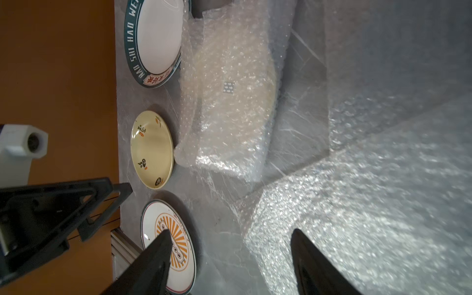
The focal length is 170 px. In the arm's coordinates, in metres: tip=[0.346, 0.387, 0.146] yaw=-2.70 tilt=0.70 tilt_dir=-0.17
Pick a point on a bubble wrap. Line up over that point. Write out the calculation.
Bubble wrap: pixel (233, 44)
Where the gripper would land: (293, 181)
Gap right in the image: about -0.057 m
Gap up in the image: about 0.146 m
Image right, in the arm's axes = (cos(yaw), sin(yaw)) = (cos(-2.70), sin(-2.70)) = (-0.904, -0.427)
Image up, in the arm's axes = (-sin(yaw), cos(yaw)) = (0.427, -0.904)
Move = gap right * image right + gap up * image up = -0.057 * (-0.904, -0.427) + 0.146 * (0.427, -0.904) = (0.114, -0.108) m
New position = tip + move = (0.346, 0.387) + (0.114, -0.108) = (0.460, 0.279) m
Distance to move = sqrt(0.114^2 + (-0.108)^2) = 0.157 m
Lined up before moving (within 0.02 m)? 0.157 >= 0.02, so no
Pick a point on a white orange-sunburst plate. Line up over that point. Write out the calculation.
White orange-sunburst plate: pixel (159, 218)
Where the gripper would land: (293, 181)
Gap right in the image: about -0.279 m
Gap up in the image: about -0.126 m
Image right, in the arm's axes = (cos(yaw), sin(yaw)) = (cos(-2.70), sin(-2.70)) = (-0.904, -0.427)
Image up, in the arm's axes = (-sin(yaw), cos(yaw)) = (0.427, -0.904)
Move = gap right * image right + gap up * image up = -0.279 * (-0.904, -0.427) + (-0.126) * (0.427, -0.904) = (0.198, 0.233) m
New position = tip + move = (0.346, 0.387) + (0.198, 0.233) = (0.544, 0.620) m
Distance to move = sqrt(0.198^2 + 0.233^2) = 0.306 m
Lined up before moving (within 0.02 m)? 0.306 >= 0.02, so no
